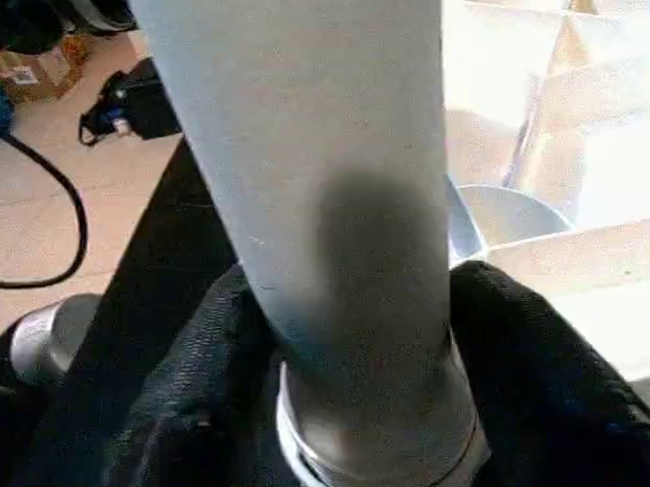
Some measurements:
The camera is separated from the leg at column 331, row 144 by 0.060 m.
In camera coordinates, the spot at column 313, row 261 has a depth of 0.071 m.
The camera sees the spot at column 340, row 67 at a depth of 0.054 m.
